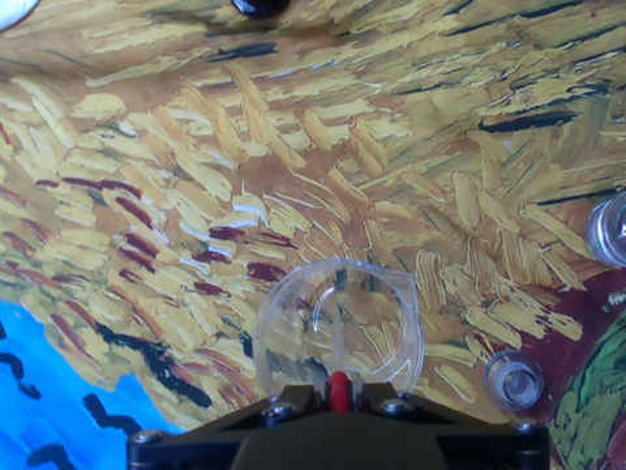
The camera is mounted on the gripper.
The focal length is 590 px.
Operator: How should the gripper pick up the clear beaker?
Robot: Grip it gently by its sides and keep it upright, as it could be fragile and is hard to see.
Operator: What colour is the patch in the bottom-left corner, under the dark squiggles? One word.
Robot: Blue
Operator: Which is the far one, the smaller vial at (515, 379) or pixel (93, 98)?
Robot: Probably pixel (93, 98).
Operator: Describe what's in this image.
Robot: A black gripper with a red part in the middle is over a clear beaker and some small clear containers on a surface with a colorful, brushstroke-style painted pattern.
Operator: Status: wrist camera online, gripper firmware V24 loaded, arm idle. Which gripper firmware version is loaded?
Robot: Gripper firmware V24 is loaded.
